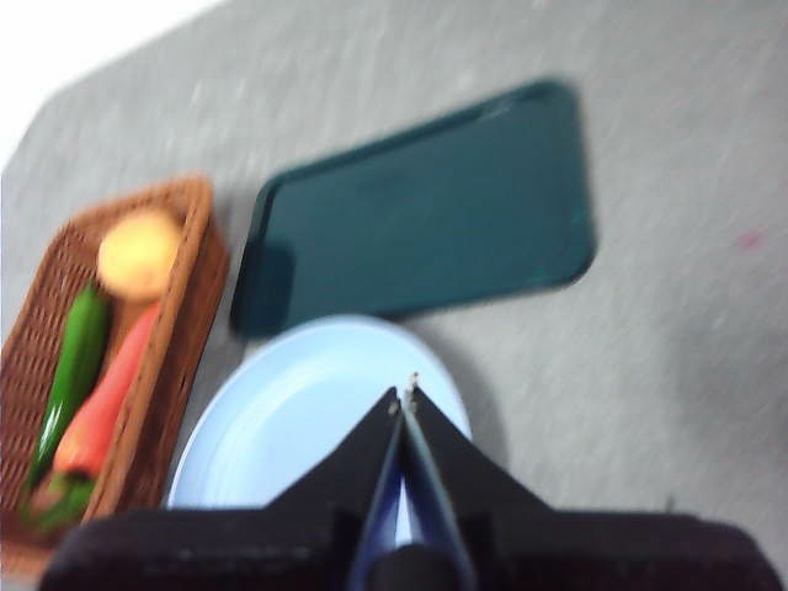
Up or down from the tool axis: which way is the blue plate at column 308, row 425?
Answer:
Down
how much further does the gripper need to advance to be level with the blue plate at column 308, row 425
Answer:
193 millimetres
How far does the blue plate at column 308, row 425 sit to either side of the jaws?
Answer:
Left by 61 millimetres
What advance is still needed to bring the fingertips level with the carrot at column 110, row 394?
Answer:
230 millimetres
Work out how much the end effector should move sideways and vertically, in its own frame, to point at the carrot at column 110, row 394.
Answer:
Left by 203 millimetres; down by 132 millimetres
